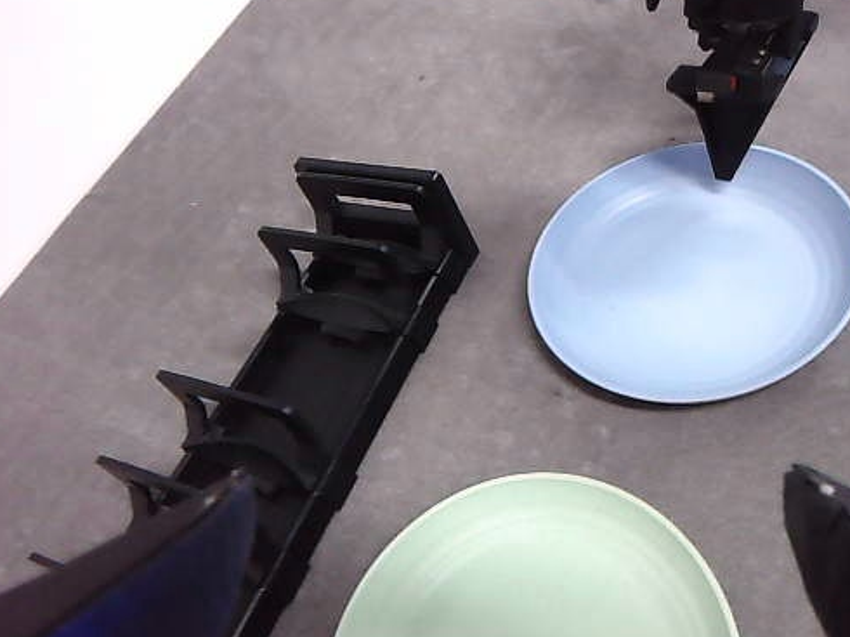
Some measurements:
Left or right: where is the black plate rack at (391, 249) relative to the jaws?

Left.

What distance along the pointing axis separates the jaws from the black plate rack, in meters?

0.386 metres.

For alignment with the blue plate at (684, 287), what lateral step should the arm take, in meters?

0.101 metres right.

